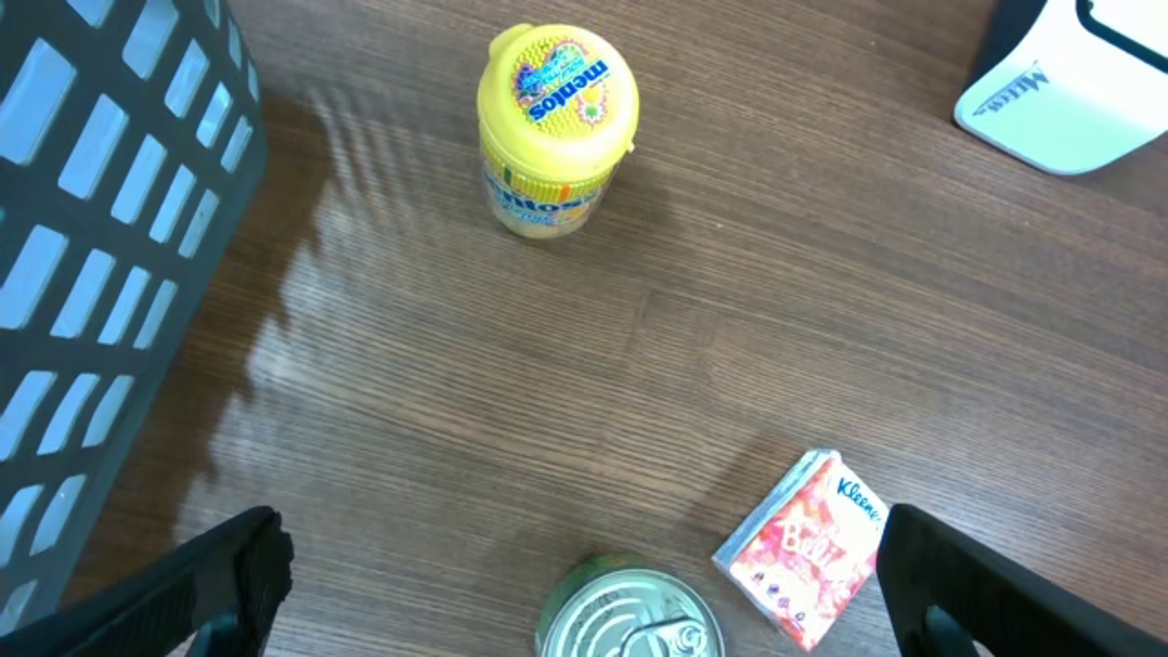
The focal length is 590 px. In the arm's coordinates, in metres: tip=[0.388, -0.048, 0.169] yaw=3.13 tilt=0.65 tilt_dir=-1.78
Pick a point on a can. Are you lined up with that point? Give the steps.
Can: at (557, 84)
Spot straight below the gripper: (525, 472)
Offset right in the image ≈ 0.003 m
Offset up in the image ≈ 0.133 m
Image right, in the arm's axes = (cos(yaw), sin(yaw)) = (cos(3.13), sin(3.13)) = (-1.000, 0.012)
Image up, in the arm's axes = (-sin(yaw), cos(yaw)) = (-0.012, -1.000)
Move = offset right · image right + offset up · image up = 0.003 · (-1.000, 0.012) + 0.133 · (-0.012, -1.000) = (-0.005, -0.133) m
New position = tip + move = (0.388, -0.048) + (-0.005, -0.133) = (0.383, -0.181) m
Distance to move = √((-0.005)² + (-0.133)²) = 0.133 m
Lined up (within 0.02 m)? 0.133 ≥ 0.02, so no
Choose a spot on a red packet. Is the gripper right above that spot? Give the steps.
Red packet: at (796, 555)
Spot straight below the gripper: (525, 472)
Offset right in the image ≈ 0.115 m
Offset up in the image ≈ -0.034 m
Image right, in the arm's axes = (cos(yaw), sin(yaw)) = (cos(3.13), sin(3.13)) = (-1.000, 0.012)
Image up, in the arm's axes = (-sin(yaw), cos(yaw)) = (-0.012, -1.000)
Move = offset right · image right + offset up · image up = 0.115 · (-1.000, 0.012) + (-0.034) · (-0.012, -1.000) = (-0.115, 0.035) m
New position = tip + move = (0.388, -0.048) + (-0.115, 0.035) = (0.273, -0.013) m
Distance to move = √((-0.115)² + 0.035²) = 0.120 m
Lined up (within 0.02 m)? 0.120 ≥ 0.02, so no
